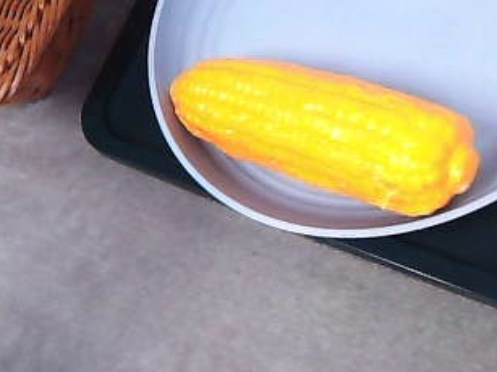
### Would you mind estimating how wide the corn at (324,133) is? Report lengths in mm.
45 millimeters

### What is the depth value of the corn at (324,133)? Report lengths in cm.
28.0 centimeters

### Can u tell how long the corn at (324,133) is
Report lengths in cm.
13.0 centimeters

